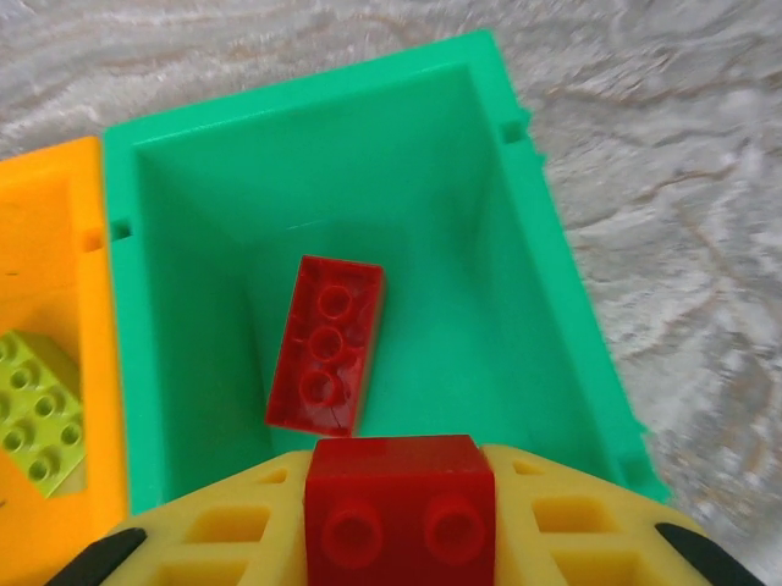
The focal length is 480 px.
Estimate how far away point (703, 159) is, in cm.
20.2
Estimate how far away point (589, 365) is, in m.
0.11
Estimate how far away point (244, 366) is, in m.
0.18
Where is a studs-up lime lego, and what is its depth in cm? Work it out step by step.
Location: (42, 434)
Opposite edges: (42, 336), (42, 493)
Span in pixels = 493 - 336 = 157 px
Real span ≈ 6.4 cm
Distance from the camera = focal length * real span / span in pixels = 480 * 6.4 / 157 = 19.6 cm
